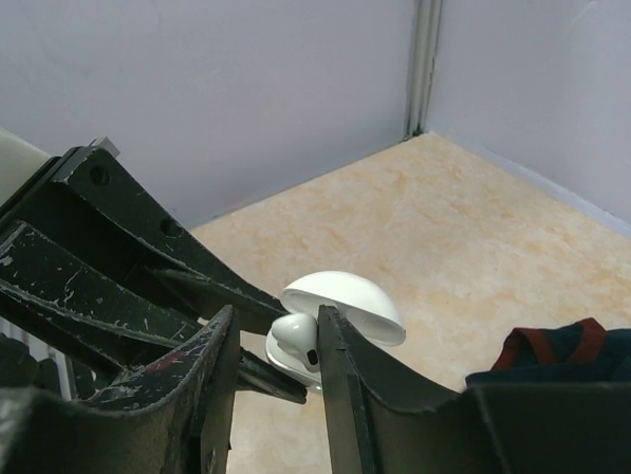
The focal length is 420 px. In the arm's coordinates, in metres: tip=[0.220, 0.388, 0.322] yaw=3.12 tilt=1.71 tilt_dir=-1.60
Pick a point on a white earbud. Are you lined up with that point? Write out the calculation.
White earbud: pixel (294, 330)
Where the gripper would land if it went straight down: (283, 318)
Error right in the image ≈ 0.004 m
Error up in the image ≈ -0.005 m
Image right, in the arm's axes = (cos(yaw), sin(yaw)) = (cos(3.12), sin(3.12)) = (-1.000, 0.022)
Image up, in the arm's axes = (-sin(yaw), cos(yaw)) = (-0.022, -1.000)
Move = error right * image right + error up * image up = 0.004 * (-1.000, 0.022) + (-0.005) * (-0.022, -1.000) = (-0.004, 0.005) m
Goal = tip + move = (0.220, 0.388) + (-0.004, 0.005) = (0.216, 0.393) m
Length of the move = sqrt((-0.004)^2 + 0.005^2) = 0.006 m
Lined up (within 0.02 m)? 0.006 < 0.02, so yes
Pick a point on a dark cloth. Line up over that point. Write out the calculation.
Dark cloth: pixel (582, 351)
Where the gripper would land if it went straight down: (283, 318)
Error right in the image ≈ 0.265 m
Error up in the image ≈ 0.131 m, after correcting for the viewing angle (in raw pixels, the point is below the landing spot)
Image right, in the arm's axes = (cos(yaw), sin(yaw)) = (cos(3.12), sin(3.12)) = (-1.000, 0.022)
Image up, in the arm's axes = (-sin(yaw), cos(yaw)) = (-0.022, -1.000)
Move = error right * image right + error up * image up = 0.265 * (-1.000, 0.022) + 0.131 * (-0.022, -1.000) = (-0.268, -0.125) m
Goal = tip + move = (0.220, 0.388) + (-0.268, -0.125) = (-0.048, 0.263) m
Length of the move = sqrt((-0.268)^2 + (-0.125)^2) = 0.296 m
Lined up to begin with (within 0.02 m)? 0.296 >= 0.02, so no
